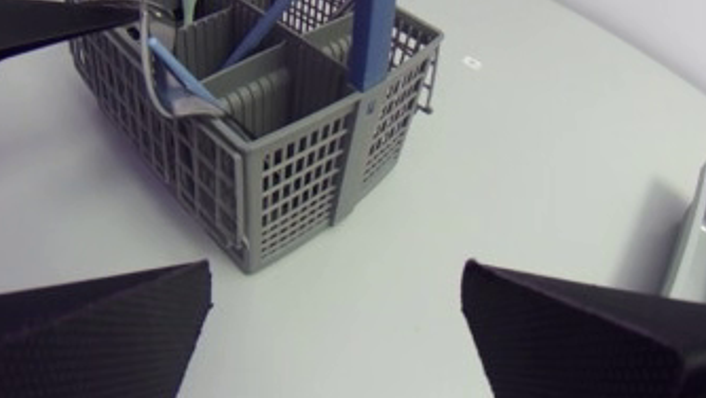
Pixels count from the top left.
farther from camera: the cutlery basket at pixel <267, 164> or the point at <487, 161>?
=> the point at <487, 161>
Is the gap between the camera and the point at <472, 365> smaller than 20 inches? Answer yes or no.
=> yes
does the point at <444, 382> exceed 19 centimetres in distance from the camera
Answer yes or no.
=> yes
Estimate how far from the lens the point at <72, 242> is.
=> 28 centimetres
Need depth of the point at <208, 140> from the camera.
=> 21 centimetres
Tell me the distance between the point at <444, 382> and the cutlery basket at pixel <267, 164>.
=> 16 centimetres
